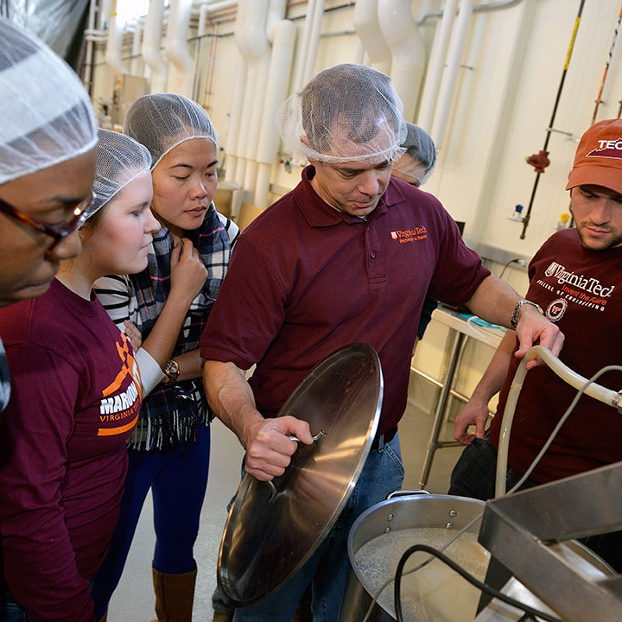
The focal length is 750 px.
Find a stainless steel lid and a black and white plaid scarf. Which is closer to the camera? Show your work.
Stainless steel lid: at (307, 479), depth ≈ 126.6 cm
Black and white plaid scarf: at (149, 297), depth ≈ 177.7 cm
Depths: 126.6 < 177.7
Closer: stainless steel lid
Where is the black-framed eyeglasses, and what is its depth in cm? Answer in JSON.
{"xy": [34, 222], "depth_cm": 85.5}
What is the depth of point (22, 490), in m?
1.175
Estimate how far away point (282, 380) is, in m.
1.588
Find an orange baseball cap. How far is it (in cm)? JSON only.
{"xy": [618, 157], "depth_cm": 161.7}
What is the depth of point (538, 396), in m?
1.754
